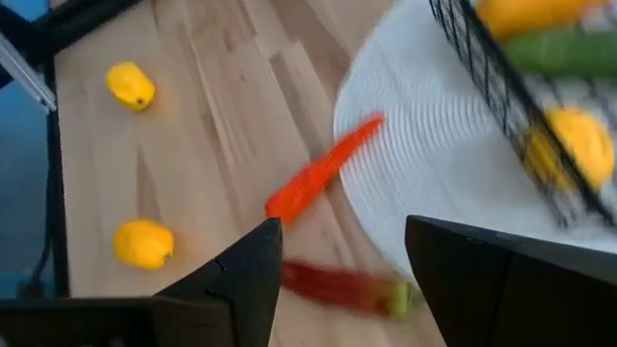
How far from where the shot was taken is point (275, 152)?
1.145 ft

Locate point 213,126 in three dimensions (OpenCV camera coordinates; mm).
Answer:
(-110, -55, 384)

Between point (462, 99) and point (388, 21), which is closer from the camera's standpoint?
point (462, 99)

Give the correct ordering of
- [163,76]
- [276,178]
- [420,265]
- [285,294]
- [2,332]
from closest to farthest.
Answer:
[2,332]
[420,265]
[285,294]
[276,178]
[163,76]

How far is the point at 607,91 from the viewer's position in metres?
0.267

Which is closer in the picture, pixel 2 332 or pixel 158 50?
pixel 2 332

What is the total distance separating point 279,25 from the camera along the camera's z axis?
402 mm

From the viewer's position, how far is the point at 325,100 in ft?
1.149

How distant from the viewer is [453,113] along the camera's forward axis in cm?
30.4

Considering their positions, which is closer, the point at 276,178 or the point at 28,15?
the point at 276,178

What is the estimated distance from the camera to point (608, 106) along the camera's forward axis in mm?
263

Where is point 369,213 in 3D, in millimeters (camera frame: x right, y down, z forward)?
(57, 37, 299)

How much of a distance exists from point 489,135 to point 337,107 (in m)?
0.147

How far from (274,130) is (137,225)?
168 mm

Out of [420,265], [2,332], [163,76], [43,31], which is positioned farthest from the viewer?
[43,31]

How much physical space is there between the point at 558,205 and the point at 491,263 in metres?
0.250

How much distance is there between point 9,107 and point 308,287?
557 millimetres

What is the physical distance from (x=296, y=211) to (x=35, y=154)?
1.341 ft

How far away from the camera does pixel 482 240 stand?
0.229 ft

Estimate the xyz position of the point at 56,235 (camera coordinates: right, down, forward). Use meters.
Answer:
(-0.308, 0.076, 0.402)

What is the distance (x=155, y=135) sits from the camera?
408 mm

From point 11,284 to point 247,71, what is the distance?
0.367m

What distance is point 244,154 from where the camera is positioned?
1.180ft
